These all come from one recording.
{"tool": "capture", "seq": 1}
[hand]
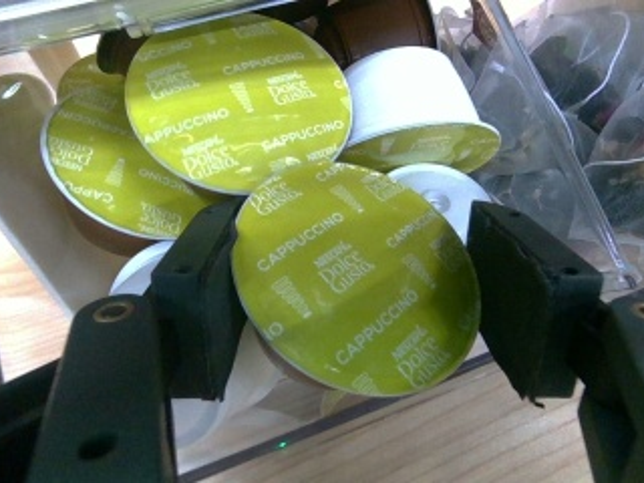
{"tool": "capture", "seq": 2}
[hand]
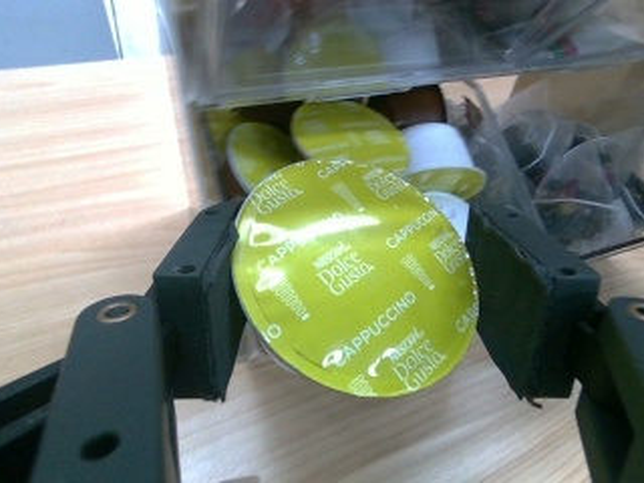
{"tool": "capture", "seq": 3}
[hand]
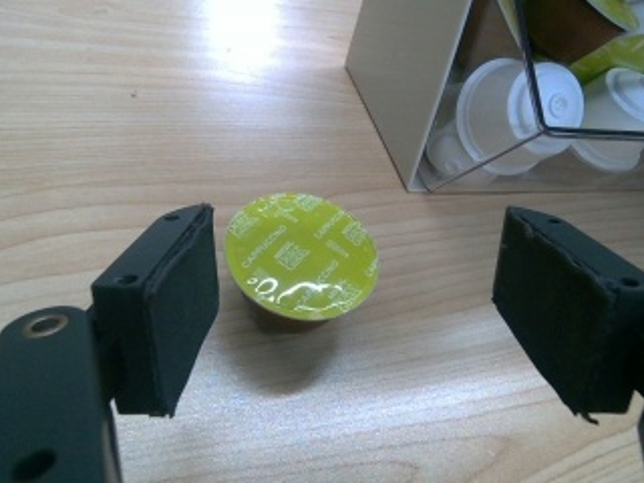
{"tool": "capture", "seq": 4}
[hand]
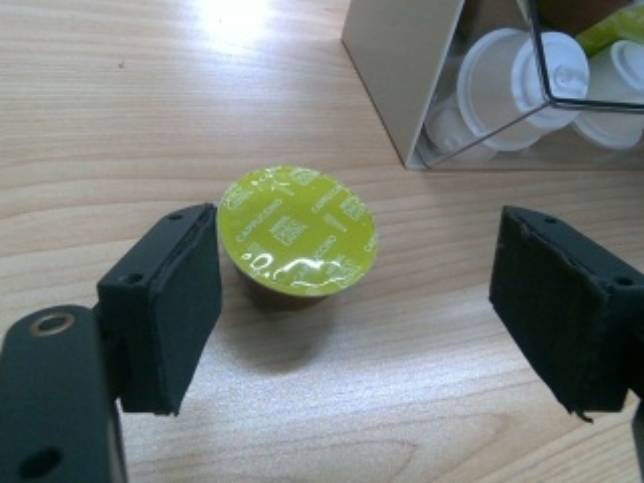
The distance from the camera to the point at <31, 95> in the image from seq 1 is 13.5 centimeters.
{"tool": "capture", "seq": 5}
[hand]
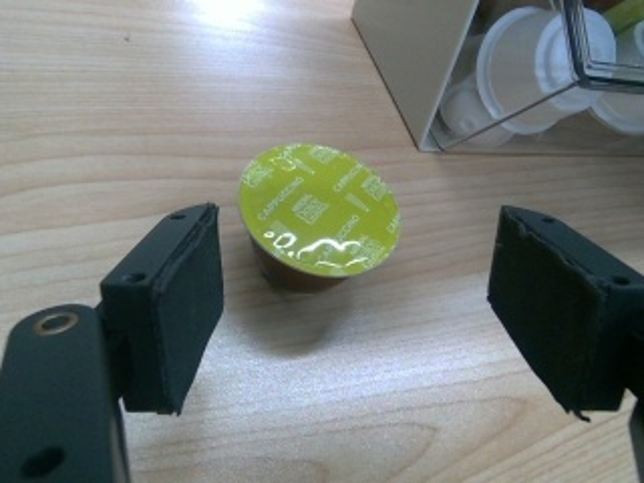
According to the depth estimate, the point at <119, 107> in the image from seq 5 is 18.9 centimeters from the camera.
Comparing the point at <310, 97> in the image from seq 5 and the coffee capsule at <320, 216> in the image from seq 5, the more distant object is the point at <310, 97> in the image from seq 5.
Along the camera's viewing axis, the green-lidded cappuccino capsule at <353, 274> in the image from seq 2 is 7.6 centimeters out.
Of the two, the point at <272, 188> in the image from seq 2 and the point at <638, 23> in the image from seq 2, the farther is the point at <638, 23> in the image from seq 2.
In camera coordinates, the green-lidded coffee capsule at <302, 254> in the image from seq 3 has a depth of 14.7 centimeters.
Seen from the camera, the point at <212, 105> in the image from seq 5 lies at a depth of 20.4 centimeters.
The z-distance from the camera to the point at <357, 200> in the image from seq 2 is 8.6 centimeters.
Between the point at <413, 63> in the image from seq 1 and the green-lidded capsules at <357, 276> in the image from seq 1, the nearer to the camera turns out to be the green-lidded capsules at <357, 276> in the image from seq 1.
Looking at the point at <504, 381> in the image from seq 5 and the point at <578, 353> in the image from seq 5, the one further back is the point at <504, 381> in the image from seq 5.
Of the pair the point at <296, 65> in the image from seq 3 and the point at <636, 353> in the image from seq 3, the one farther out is the point at <296, 65> in the image from seq 3.
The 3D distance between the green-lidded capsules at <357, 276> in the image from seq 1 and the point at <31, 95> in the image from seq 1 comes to 12.4 centimeters.
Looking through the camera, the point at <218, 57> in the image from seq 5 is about 22.6 centimeters away.
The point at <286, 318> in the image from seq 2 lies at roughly 7.0 centimeters from the camera.
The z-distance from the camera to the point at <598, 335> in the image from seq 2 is 6.0 centimeters.
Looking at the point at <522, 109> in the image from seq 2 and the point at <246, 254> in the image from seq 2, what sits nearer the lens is the point at <246, 254> in the image from seq 2.
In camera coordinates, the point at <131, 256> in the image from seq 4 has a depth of 8.1 centimeters.
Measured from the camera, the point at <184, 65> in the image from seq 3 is 26.1 centimeters away.
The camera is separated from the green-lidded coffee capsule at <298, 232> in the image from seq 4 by 14.1 centimeters.
